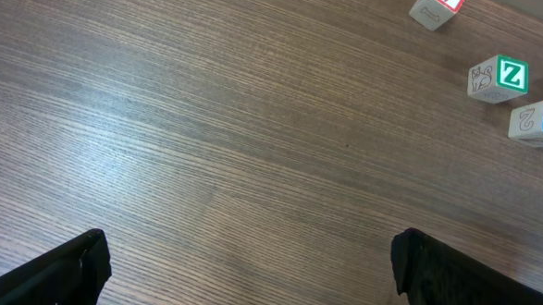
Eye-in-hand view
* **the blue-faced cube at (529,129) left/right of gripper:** right
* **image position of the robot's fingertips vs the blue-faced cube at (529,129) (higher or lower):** lower
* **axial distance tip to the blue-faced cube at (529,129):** 17 cm
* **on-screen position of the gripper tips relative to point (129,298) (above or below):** above
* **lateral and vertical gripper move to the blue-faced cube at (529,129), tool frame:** right 24 cm and down 3 cm
